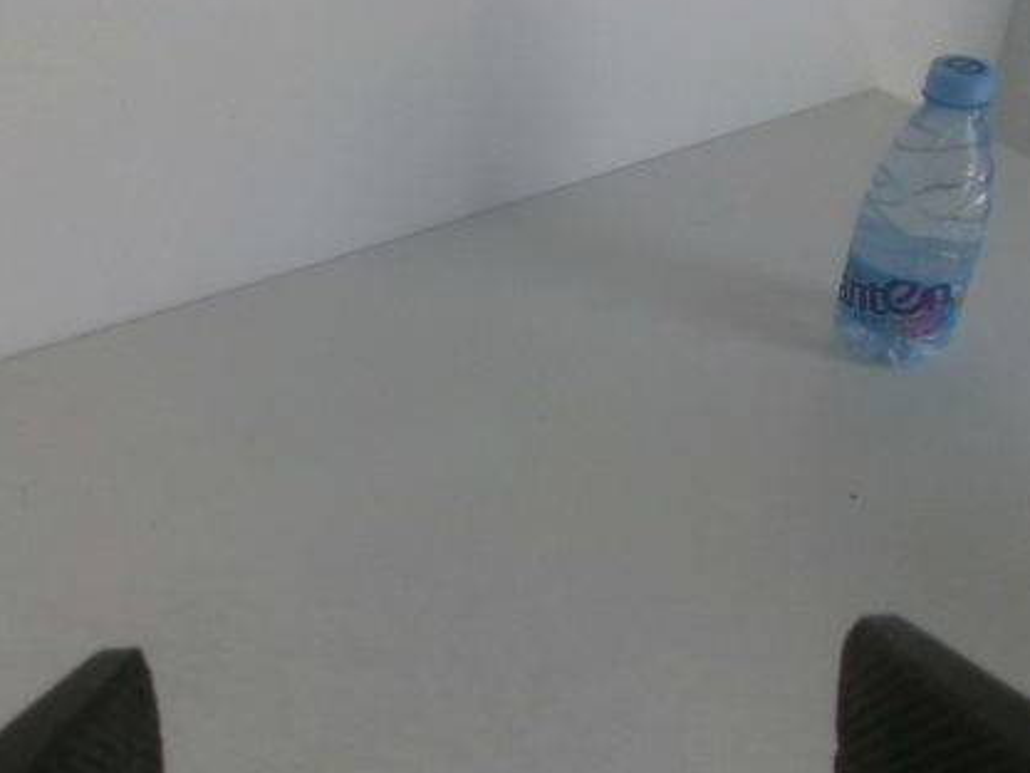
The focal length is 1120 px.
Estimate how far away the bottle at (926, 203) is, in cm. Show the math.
True size ~ 16.5 cm
Opposite edges: (883, 362), (966, 58)
Size in pixels = sqrt((966 - 883)**2 + (362 - 58)**2) = 315 px
Depth = focal length * true size / size in pixels = 1120 * 16.5 / 315 = 58.7 cm
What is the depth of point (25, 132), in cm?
58.7
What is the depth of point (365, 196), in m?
0.722
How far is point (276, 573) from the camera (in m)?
0.524
